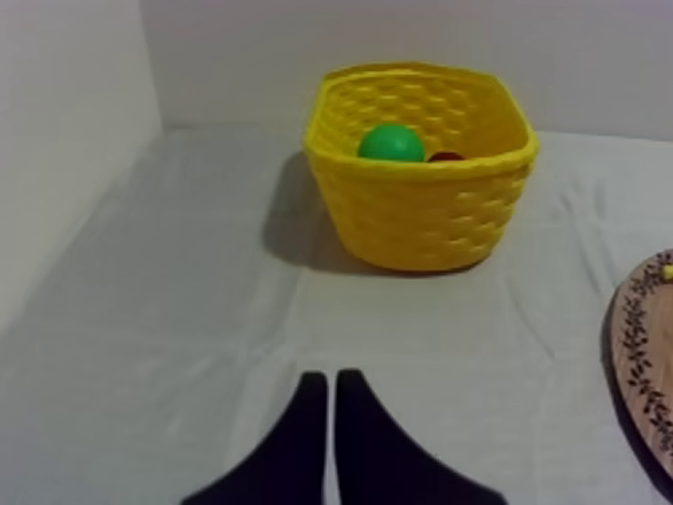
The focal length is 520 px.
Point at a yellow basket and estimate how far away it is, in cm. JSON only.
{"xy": [419, 212], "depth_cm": 38.3}
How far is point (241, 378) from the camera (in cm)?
36.2
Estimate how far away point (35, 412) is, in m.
0.348
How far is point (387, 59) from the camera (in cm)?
62.8
